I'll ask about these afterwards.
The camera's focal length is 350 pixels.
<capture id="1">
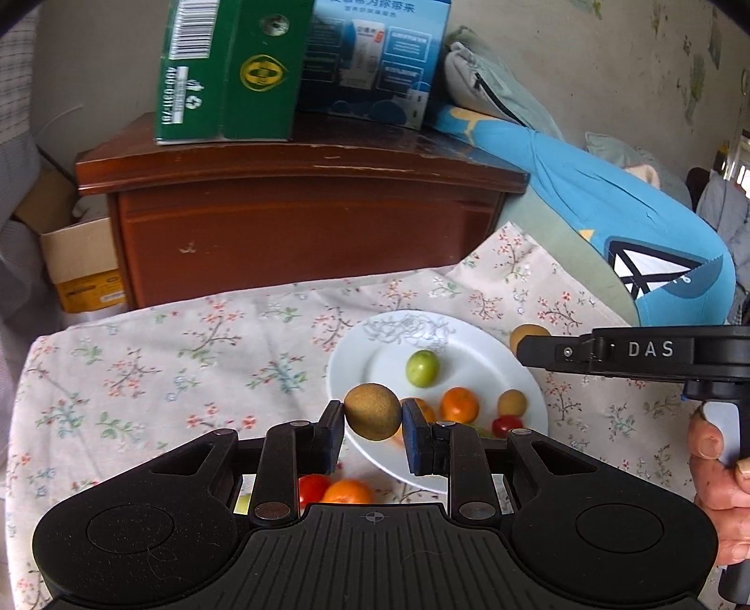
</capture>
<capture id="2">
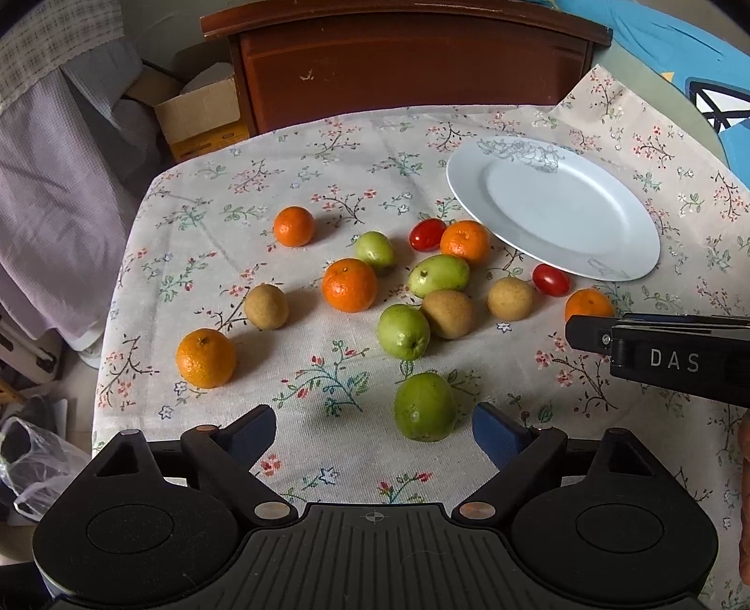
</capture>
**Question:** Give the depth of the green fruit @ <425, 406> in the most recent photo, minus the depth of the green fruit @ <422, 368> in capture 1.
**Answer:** -14.1cm

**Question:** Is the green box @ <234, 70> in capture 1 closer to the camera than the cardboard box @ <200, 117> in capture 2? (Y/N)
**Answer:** Y

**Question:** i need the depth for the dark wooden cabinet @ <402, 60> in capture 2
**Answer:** 30.3cm

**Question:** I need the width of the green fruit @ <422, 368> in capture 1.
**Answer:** 2.9cm

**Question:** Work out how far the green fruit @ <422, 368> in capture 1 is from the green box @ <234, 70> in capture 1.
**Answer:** 28.8cm

